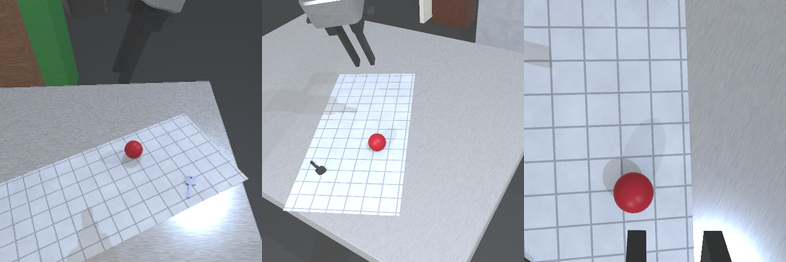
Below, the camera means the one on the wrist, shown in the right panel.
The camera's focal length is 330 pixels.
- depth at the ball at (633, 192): 0.301 metres
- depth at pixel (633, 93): 0.340 metres
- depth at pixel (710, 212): 0.355 metres
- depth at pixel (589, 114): 0.333 metres
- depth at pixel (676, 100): 0.348 metres
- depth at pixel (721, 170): 0.357 metres
